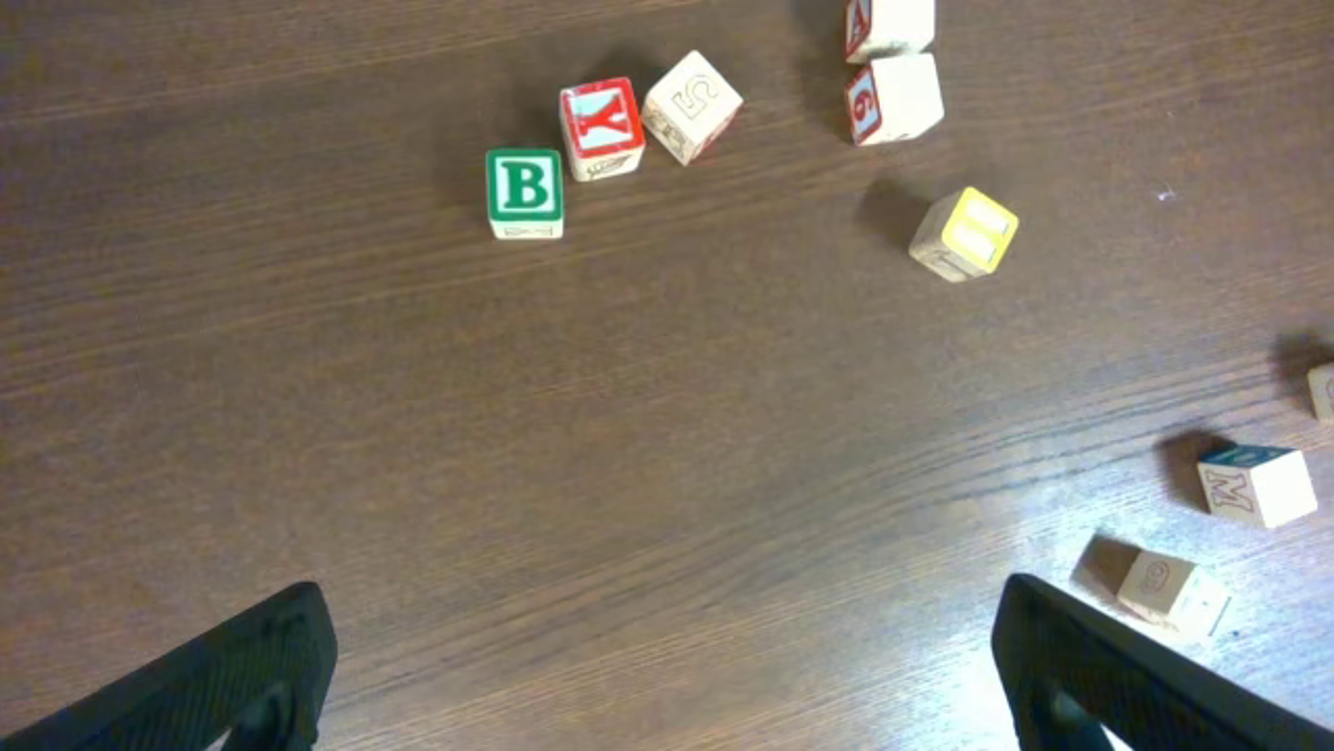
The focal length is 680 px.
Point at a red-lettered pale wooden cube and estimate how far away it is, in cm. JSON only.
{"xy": [897, 105], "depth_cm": 30.3}
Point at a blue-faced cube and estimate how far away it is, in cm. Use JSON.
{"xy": [1253, 476], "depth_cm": 32.4}
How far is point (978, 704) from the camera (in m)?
0.332
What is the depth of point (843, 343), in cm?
32.6
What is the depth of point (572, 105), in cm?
27.8
